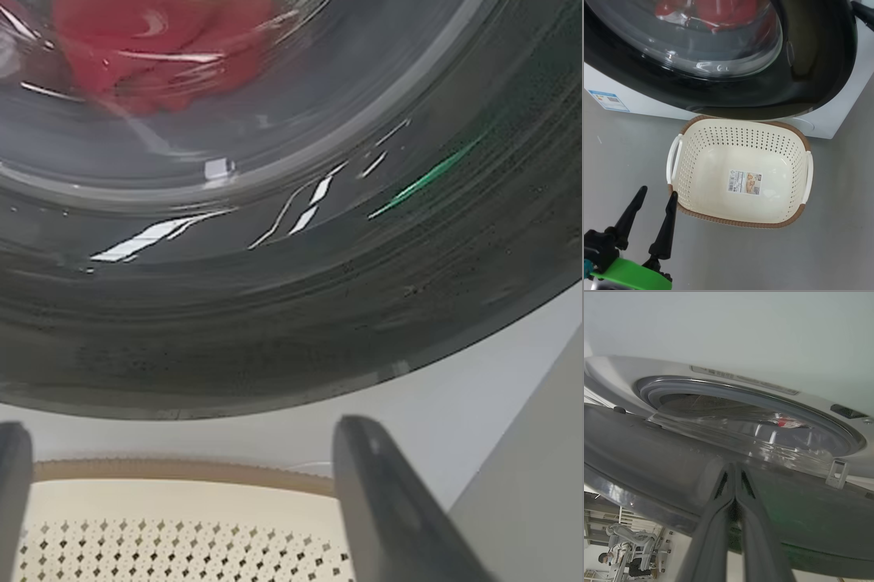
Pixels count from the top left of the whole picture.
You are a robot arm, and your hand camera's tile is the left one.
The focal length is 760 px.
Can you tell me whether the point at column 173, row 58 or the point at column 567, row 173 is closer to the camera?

The point at column 567, row 173

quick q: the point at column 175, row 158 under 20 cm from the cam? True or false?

False

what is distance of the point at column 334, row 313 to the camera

Around 37.4 cm

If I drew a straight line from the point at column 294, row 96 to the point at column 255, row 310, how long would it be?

Around 10.8 cm

